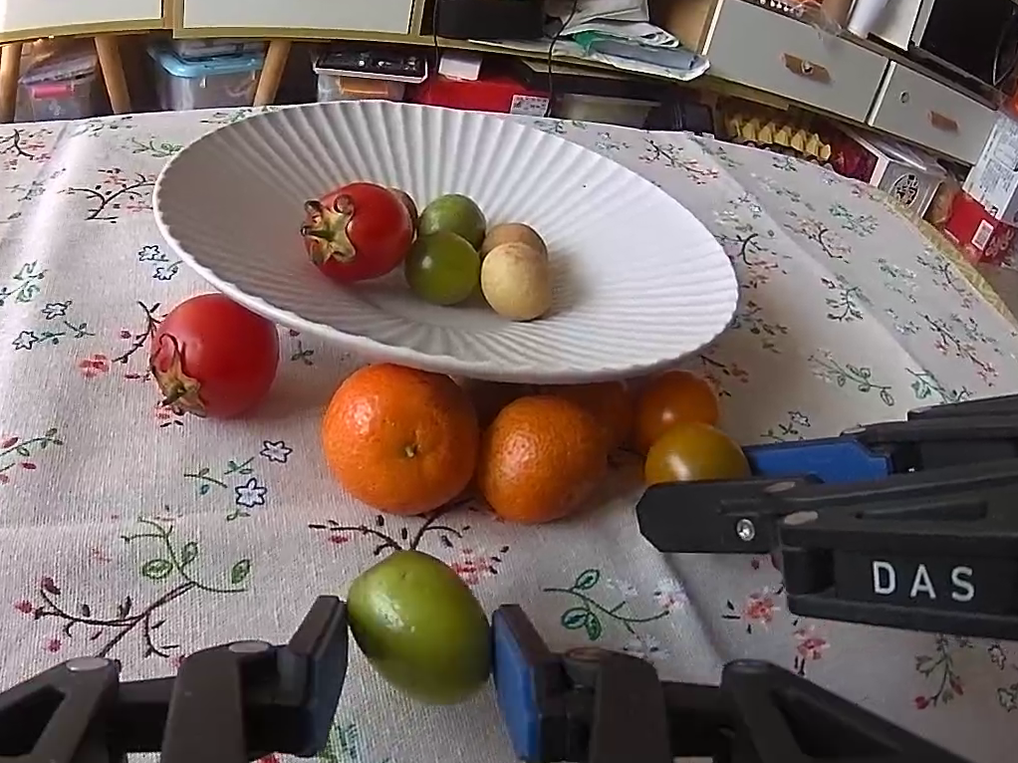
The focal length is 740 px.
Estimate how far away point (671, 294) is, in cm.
25.3
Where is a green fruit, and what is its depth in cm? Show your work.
Location: (420, 627)
Endpoints: (377, 563), (466, 696)
Apparent span = √((466 - 377)² + (696 - 563)²) = 160 px
True span ≈ 3.3 cm
Distance from the camera = focal length · true span / apparent span = 740 · 3.3 / 160 = 15.3 cm
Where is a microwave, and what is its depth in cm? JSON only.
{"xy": [951, 15], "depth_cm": 106.6}
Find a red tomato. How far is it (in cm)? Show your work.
Location: (216, 357)
Endpoints: (150, 344), (276, 366)
Apparent span = √((276 - 150)² + (366 - 344)²) = 128 px
True span ≈ 3.8 cm
Distance from the camera = focal length · true span / apparent span = 740 · 3.8 / 128 = 22.0 cm
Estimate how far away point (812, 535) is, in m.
0.115
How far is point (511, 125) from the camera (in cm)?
32.9
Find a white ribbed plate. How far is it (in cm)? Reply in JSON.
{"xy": [641, 280], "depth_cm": 26.7}
